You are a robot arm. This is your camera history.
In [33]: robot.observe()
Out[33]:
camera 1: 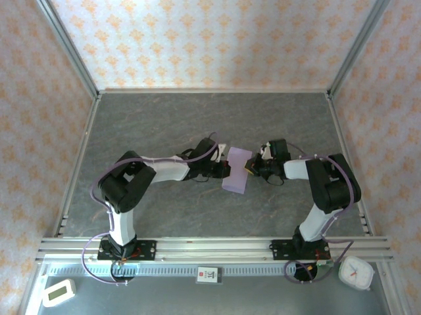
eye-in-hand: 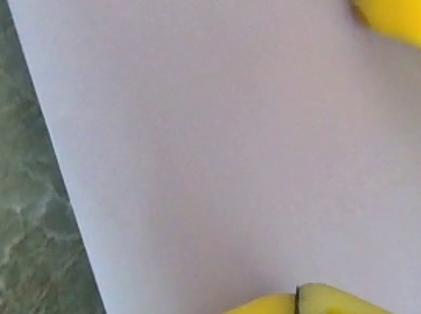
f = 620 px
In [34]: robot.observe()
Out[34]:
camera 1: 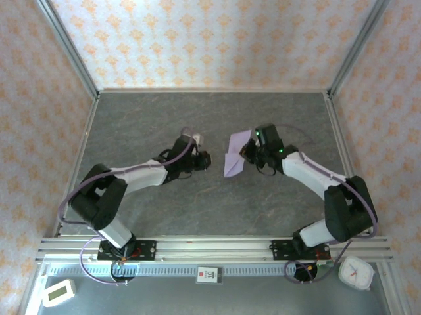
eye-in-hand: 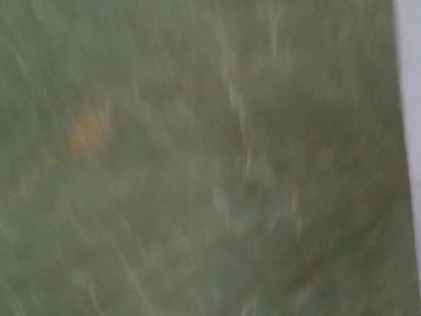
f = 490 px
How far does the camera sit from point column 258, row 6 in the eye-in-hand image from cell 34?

The z-distance from the camera to point column 258, row 6 in the eye-in-hand image from cell 34 is 221 millimetres.

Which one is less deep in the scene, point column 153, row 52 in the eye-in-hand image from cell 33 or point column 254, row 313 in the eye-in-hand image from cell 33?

The nearer to the camera, of point column 153, row 52 in the eye-in-hand image from cell 33 and point column 254, row 313 in the eye-in-hand image from cell 33, is point column 254, row 313 in the eye-in-hand image from cell 33.

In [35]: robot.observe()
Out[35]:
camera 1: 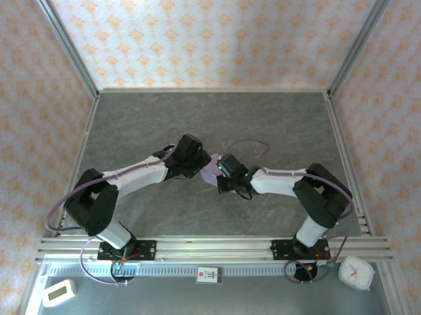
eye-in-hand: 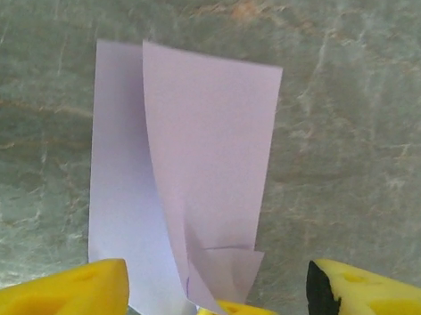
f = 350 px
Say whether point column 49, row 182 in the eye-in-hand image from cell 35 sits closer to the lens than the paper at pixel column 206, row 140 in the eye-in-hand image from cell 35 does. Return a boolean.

True

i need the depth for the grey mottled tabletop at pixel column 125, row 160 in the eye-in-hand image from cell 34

From the lens, the grey mottled tabletop at pixel column 125, row 160 in the eye-in-hand image from cell 34 is about 172 millimetres away.

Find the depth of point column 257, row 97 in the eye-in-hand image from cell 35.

Point column 257, row 97 in the eye-in-hand image from cell 35 is at a depth of 185 millimetres.

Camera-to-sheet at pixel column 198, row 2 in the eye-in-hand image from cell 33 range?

The z-distance from the camera to the sheet at pixel column 198, row 2 in the eye-in-hand image from cell 33 is 117 millimetres.

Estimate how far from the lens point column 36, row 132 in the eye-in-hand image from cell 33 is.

From the lens, point column 36, row 132 in the eye-in-hand image from cell 33 is about 105 millimetres away.

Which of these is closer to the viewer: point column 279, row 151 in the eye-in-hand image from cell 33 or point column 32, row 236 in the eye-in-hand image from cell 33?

Between point column 279, row 151 in the eye-in-hand image from cell 33 and point column 32, row 236 in the eye-in-hand image from cell 33, the one more in the foreground is point column 32, row 236 in the eye-in-hand image from cell 33.

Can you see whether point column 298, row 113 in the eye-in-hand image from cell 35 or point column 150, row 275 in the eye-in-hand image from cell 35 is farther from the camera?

Of point column 298, row 113 in the eye-in-hand image from cell 35 and point column 150, row 275 in the eye-in-hand image from cell 35, the more distant from the viewpoint is point column 298, row 113 in the eye-in-hand image from cell 35.

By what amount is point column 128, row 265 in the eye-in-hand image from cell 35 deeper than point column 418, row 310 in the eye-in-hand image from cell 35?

Relative to point column 418, row 310 in the eye-in-hand image from cell 35, point column 128, row 265 in the eye-in-hand image from cell 35 is further back by 97 millimetres.

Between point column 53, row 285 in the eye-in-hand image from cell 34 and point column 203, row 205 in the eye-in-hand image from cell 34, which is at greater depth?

From the camera's viewpoint, the farther of point column 53, row 285 in the eye-in-hand image from cell 34 and point column 203, row 205 in the eye-in-hand image from cell 34 is point column 203, row 205 in the eye-in-hand image from cell 34.

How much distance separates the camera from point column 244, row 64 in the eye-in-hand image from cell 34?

The picture puts point column 244, row 64 in the eye-in-hand image from cell 34 at a depth of 208 millimetres.

